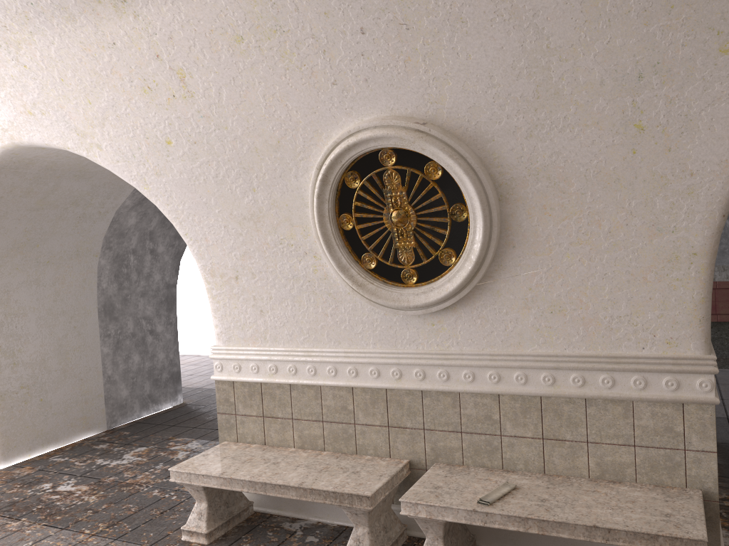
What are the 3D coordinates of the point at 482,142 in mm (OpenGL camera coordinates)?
(652, 723, -3494)

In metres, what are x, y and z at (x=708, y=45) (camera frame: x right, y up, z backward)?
(1.56, 1.03, -2.86)

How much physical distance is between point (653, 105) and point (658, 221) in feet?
1.98

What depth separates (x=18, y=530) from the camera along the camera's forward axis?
15.1 ft

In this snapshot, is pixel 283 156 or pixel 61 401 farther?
pixel 61 401

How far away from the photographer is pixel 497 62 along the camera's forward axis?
3215 millimetres

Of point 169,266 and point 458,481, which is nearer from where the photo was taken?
point 458,481

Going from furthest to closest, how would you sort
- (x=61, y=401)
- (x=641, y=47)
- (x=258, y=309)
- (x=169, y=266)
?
(x=169, y=266) > (x=61, y=401) > (x=258, y=309) > (x=641, y=47)

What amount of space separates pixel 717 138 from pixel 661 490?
6.11ft

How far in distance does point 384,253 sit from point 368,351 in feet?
2.23

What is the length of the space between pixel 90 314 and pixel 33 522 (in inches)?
108

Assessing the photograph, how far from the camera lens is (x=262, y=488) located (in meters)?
3.91

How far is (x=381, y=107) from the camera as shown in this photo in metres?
3.59

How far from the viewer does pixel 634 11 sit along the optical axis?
2.86 metres

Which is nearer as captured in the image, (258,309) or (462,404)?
(462,404)

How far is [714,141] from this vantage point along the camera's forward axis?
306 centimetres

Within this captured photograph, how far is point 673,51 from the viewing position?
115 inches

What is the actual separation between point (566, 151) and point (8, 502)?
5.06 metres

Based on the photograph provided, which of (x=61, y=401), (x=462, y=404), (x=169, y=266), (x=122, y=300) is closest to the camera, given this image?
(x=462, y=404)

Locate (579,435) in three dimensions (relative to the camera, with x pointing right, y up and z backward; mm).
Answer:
(1239, -939, -3645)

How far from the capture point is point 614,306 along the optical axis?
11.5 feet

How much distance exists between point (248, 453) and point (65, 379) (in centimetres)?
327

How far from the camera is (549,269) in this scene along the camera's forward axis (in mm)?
3608
